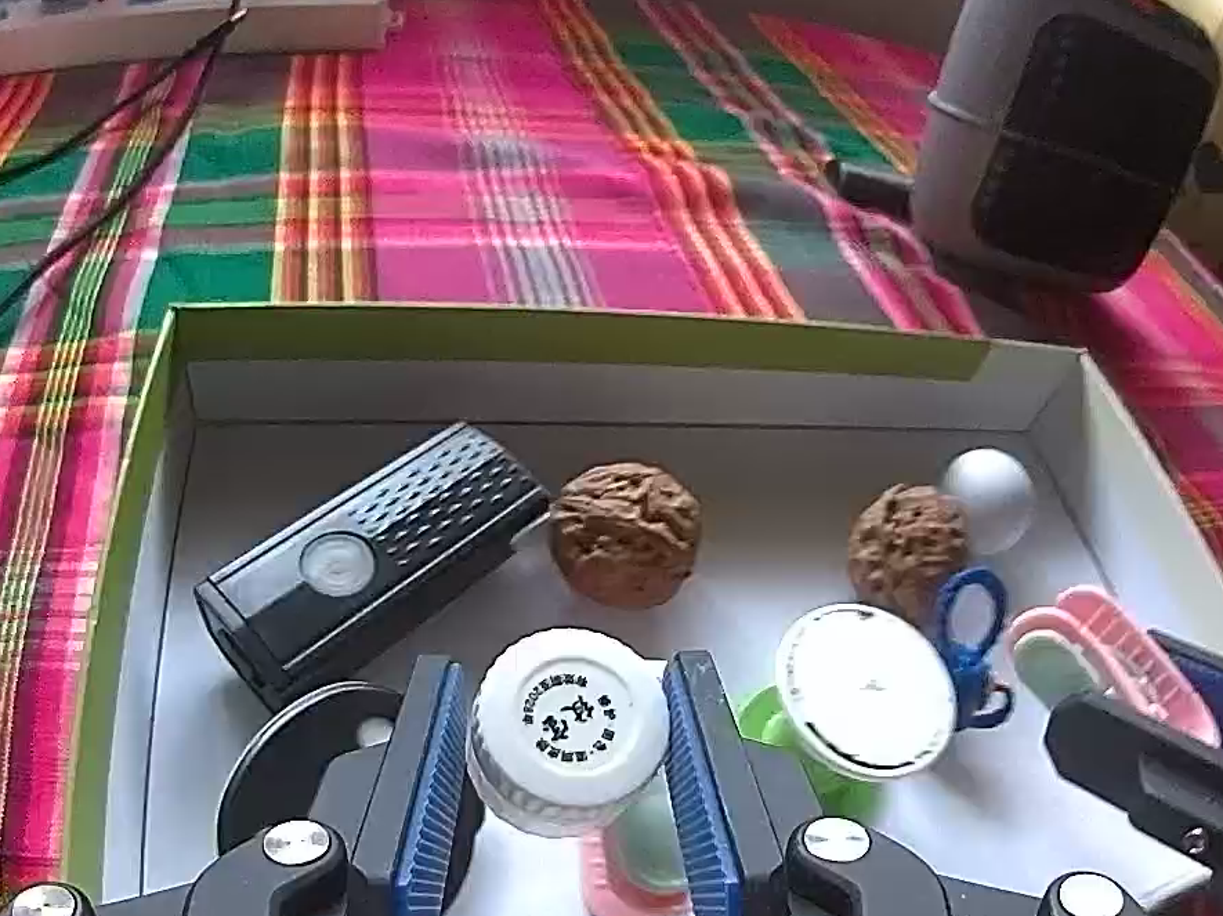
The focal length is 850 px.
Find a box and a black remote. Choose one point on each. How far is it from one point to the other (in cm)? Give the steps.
Box: at (266, 411), depth ≈ 18.7 cm
Black remote: at (357, 572), depth ≈ 14.3 cm
Offset across the image ≈ 4.4 cm
Depth offset = 18.7 − 14.3 = 4.4 cm
Distance = √(offset across the image² + depth offset²) = √(4.4² + 4.4²) = 6.2 cm
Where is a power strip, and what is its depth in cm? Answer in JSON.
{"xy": [319, 4], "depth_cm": 32.3}
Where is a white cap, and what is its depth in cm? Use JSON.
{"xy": [572, 716], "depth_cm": 11.0}
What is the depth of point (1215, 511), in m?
0.237
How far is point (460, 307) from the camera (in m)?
0.177
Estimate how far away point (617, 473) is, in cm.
16.8
